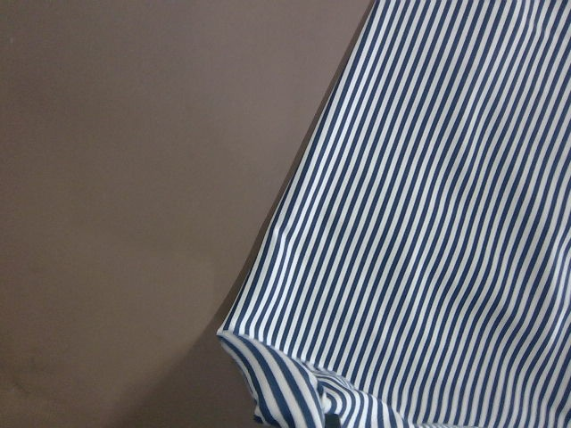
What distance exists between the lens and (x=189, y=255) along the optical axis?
248mm

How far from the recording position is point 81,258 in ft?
0.806

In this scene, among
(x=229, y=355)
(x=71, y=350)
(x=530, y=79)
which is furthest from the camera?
(x=530, y=79)

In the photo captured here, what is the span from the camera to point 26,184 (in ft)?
0.801

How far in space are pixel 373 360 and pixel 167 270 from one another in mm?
139

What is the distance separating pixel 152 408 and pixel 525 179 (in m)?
0.273

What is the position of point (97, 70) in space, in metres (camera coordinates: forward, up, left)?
(0.246, 0.086, 0.112)

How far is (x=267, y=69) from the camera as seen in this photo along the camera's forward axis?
250mm

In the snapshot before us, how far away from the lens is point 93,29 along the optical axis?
9.66 inches

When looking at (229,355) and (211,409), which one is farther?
(211,409)

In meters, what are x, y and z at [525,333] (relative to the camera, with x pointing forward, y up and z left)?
(0.268, -0.076, -0.155)

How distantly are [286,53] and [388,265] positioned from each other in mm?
144

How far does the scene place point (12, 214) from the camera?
0.800 ft

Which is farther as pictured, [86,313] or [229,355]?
[86,313]

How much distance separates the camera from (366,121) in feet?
0.836

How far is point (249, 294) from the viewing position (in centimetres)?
24.9

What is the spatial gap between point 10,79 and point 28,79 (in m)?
0.010

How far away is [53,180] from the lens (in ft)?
0.804

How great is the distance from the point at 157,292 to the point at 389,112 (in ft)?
0.585

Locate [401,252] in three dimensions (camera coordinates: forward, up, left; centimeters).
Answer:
(26.0, -2.3, -7.3)

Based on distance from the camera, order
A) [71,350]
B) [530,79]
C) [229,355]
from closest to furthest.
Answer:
[229,355] → [71,350] → [530,79]

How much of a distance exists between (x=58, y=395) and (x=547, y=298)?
30.7 cm

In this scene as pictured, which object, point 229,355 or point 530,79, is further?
point 530,79
